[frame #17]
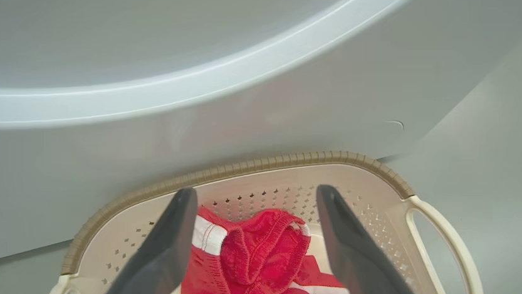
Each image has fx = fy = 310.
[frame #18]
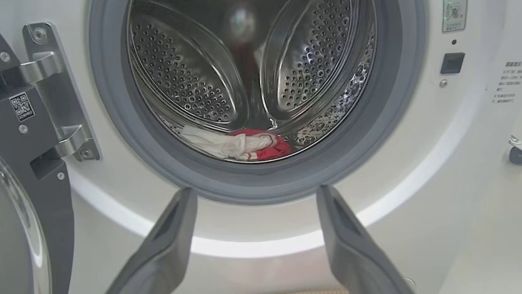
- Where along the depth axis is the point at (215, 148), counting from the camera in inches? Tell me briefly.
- The point at (215, 148) sits about 15.8 inches away.
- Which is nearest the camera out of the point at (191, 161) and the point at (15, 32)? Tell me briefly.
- It's the point at (15, 32).
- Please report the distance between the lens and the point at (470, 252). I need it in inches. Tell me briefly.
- Roughly 25.5 inches from the viewpoint.
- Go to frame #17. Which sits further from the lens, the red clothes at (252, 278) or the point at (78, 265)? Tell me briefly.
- The red clothes at (252, 278), I'd say.
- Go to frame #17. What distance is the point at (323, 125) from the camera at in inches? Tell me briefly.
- It's 9.9 inches away.
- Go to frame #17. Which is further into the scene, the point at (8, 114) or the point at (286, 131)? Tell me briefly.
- I'd go with the point at (286, 131).
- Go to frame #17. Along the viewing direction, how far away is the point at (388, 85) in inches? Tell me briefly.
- About 8.9 inches.
